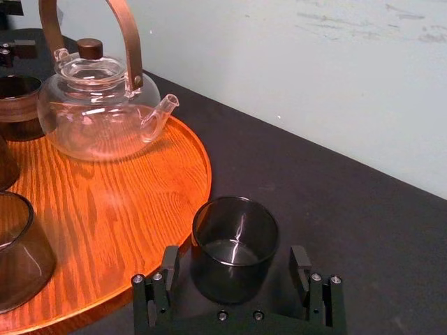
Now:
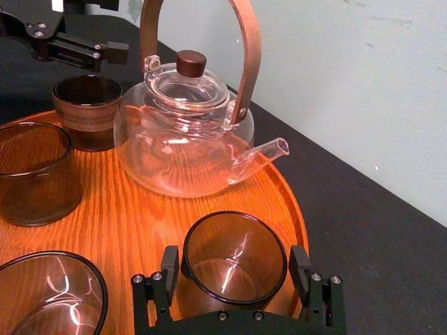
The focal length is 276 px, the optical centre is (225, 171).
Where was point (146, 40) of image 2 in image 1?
[50, 35]
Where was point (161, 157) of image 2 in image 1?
[83, 128]
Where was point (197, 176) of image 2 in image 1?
[116, 139]
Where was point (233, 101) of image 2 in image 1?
[128, 72]
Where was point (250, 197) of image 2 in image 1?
[168, 153]
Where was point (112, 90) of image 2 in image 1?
[33, 84]
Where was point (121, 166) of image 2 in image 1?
[53, 147]
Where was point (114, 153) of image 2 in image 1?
[46, 139]
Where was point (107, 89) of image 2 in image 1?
[28, 85]
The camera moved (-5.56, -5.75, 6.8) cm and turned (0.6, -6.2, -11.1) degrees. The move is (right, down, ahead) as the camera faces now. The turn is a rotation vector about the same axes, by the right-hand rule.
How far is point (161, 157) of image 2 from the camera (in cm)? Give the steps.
In image 1: (83, 128)
Lens distortion: small
Corrected for the turn = (83, 128) rotated by (-0.6, 6.2, 11.1) degrees = (129, 110)
Parallax in y = 110 - 157 = -47 px
Pixels from centre = 110 - 171 = -61 px
Depth = (focal length * move down - pixels from centre * move ahead) / parallax = (276 * (-5.75) - (-61) * 6.8) / (-47) = (-1587 - (-414.8)) / (-47) = -1172.2 / (-47) = 24.9 cm
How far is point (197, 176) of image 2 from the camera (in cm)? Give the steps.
In image 1: (116, 139)
Lens distortion: small
Corrected for the turn = (116, 139) rotated by (-0.6, 6.2, 11.1) degrees = (157, 126)
Parallax in y = 126 - 176 = -50 px
Pixels from centre = 126 - 171 = -45 px
Depth = (focal length * move down - pixels from centre * move ahead) / parallax = (276 * (-5.75) - (-45) * 6.8) / (-50) = (-1587 - (-306)) / (-50) = -1281 / (-50) = 25.6 cm
